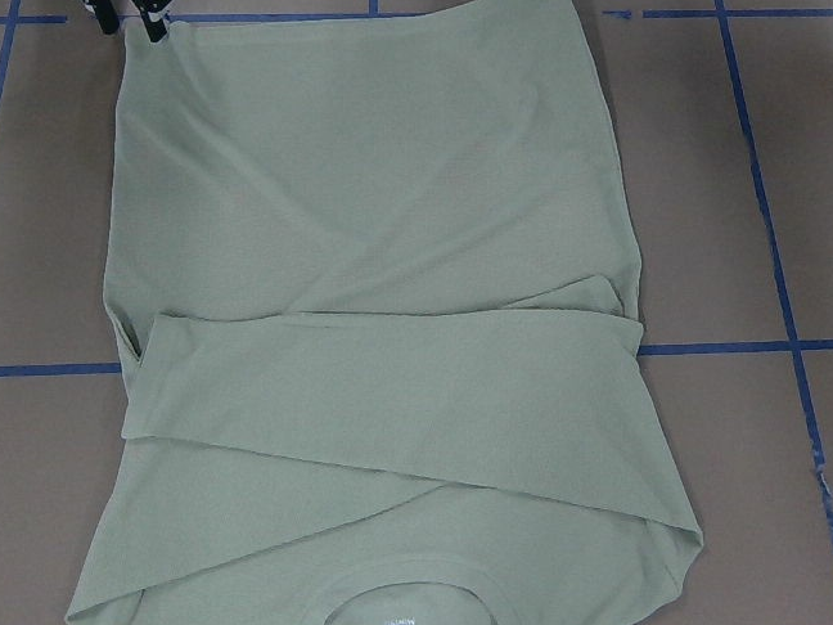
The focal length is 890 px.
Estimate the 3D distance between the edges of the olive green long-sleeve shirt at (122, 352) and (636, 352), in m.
0.470
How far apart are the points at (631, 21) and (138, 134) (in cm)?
55.7
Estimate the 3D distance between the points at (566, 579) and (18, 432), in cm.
49.7
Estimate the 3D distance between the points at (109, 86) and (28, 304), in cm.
24.7
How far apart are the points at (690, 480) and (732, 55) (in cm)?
48.5
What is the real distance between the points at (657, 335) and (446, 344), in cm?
20.5
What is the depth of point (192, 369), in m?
0.791
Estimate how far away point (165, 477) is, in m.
0.770
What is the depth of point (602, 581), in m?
0.756
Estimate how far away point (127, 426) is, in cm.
77.9
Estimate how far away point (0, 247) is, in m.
0.862
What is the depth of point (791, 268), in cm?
88.9
